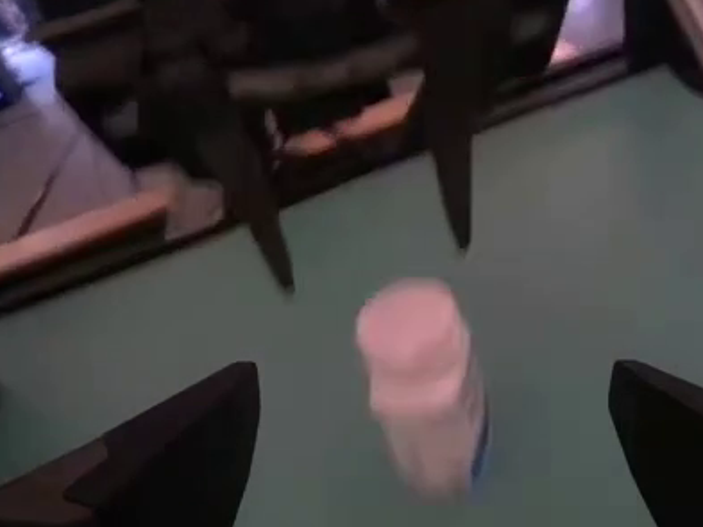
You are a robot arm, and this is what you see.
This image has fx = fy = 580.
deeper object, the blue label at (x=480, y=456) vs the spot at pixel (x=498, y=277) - The spot at pixel (x=498, y=277)
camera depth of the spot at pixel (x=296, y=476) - 0.273 m
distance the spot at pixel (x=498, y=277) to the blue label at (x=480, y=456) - 0.129 m
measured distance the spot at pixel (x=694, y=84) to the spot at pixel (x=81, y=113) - 0.454 m
